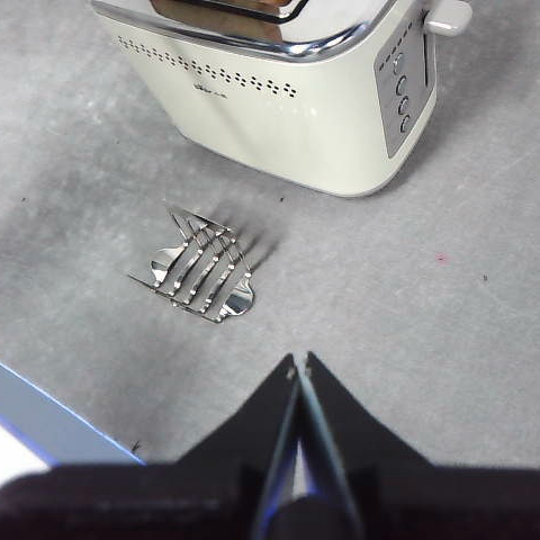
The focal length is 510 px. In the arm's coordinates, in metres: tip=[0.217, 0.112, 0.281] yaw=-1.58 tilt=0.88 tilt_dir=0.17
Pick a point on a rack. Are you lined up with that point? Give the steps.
Rack: pixel (200, 276)
Going straight down, the gripper lands at: (377, 491)
Offset right in the picture ≈ -0.149 m
Offset up in the picture ≈ 0.180 m
Picture right, in the arm's axes = (cos(yaw), sin(yaw)) = (cos(-1.58), sin(-1.58)) = (-0.009, -1.000)
Picture up, in the arm's axes = (-sin(yaw), cos(yaw)) = (1.000, -0.009)
Move = offset right × picture right + offset up × picture up = -0.149 × (-0.009, -1.000) + 0.180 × (1.000, -0.009) = (0.181, 0.147) m
Goal = tip + move = (0.217, 0.112) + (0.181, 0.147) = (0.398, 0.259) m
Length of the move = √(0.181² + 0.147²) = 0.233 m
Lined up (within 0.02 m)? 0.233 ≥ 0.02, so no
